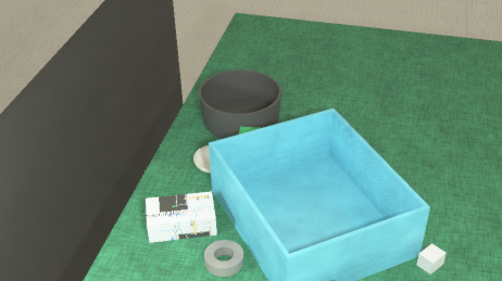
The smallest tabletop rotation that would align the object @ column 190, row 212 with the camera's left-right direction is 8 degrees.
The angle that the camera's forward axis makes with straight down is 53 degrees.
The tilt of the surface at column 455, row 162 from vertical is 90 degrees.
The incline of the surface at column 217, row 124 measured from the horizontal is 85 degrees.
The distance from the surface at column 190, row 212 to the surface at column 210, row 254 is 9 centimeters.
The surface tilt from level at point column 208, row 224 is 90 degrees.
